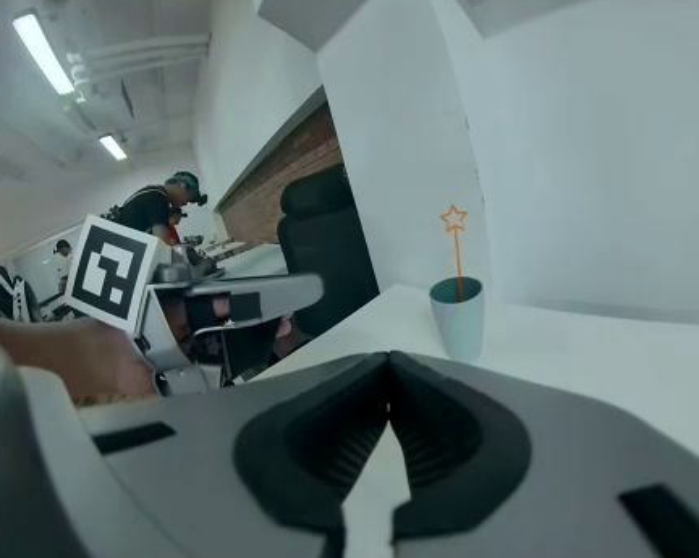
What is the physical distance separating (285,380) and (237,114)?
6.474ft

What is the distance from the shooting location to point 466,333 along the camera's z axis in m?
0.318

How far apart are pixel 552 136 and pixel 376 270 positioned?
23.19 inches

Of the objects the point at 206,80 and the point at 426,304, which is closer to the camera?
the point at 426,304

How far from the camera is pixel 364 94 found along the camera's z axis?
47.2 cm

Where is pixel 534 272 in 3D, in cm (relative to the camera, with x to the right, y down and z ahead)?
(46.6, -0.1, 51.8)

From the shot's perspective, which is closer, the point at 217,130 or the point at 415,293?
the point at 415,293

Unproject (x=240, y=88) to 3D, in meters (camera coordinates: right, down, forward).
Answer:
(-0.755, -1.177, 1.247)

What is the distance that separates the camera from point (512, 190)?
1.385ft

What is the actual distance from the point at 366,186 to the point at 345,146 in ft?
0.438

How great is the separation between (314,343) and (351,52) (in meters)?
0.682

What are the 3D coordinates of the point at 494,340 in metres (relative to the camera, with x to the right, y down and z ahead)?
(0.235, 0.110, 0.364)

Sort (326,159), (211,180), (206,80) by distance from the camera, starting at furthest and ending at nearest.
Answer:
(211,180)
(206,80)
(326,159)

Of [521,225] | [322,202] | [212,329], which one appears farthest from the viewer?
[322,202]

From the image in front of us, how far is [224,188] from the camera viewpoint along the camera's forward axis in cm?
267.4

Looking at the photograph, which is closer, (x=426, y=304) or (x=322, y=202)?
(x=426, y=304)

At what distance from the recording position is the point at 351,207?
0.854m

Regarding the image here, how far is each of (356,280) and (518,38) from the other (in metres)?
0.859

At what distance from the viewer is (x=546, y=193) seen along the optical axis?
1.351ft

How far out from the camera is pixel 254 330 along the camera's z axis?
221mm

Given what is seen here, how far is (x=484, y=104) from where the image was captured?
34.1 cm

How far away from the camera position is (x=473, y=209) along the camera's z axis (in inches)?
15.59

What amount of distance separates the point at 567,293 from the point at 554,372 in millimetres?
337
